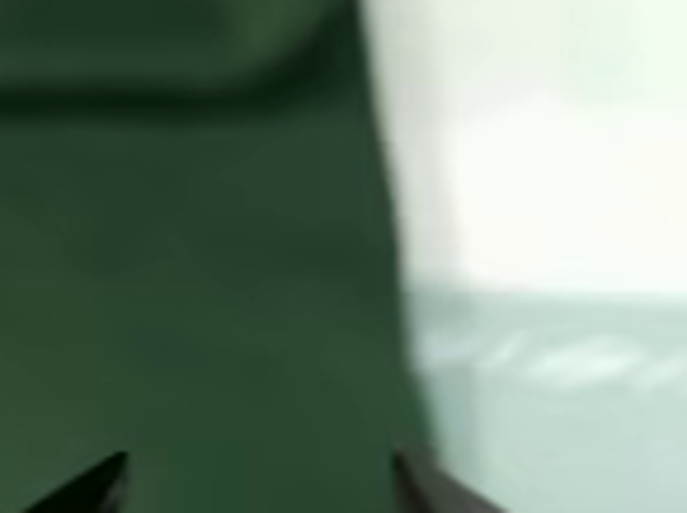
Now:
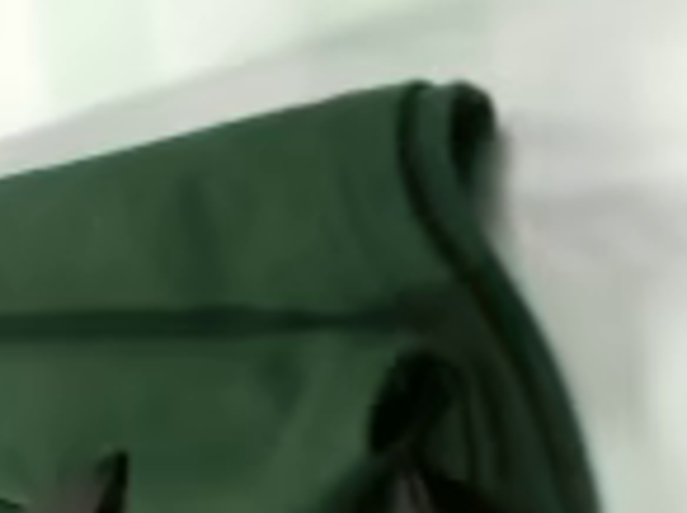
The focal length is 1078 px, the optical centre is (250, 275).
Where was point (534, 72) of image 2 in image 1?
out of view
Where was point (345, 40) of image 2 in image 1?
out of view
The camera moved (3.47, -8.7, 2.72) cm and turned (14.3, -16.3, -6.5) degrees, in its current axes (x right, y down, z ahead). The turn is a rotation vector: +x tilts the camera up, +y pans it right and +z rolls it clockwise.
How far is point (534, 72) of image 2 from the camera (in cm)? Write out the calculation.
Match in image 1: out of view, so can't triangulate
Estimated depth ~ 16.3 cm
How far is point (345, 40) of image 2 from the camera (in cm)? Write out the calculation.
Match in image 1: out of view, so can't triangulate
Estimated depth ~ 18.6 cm
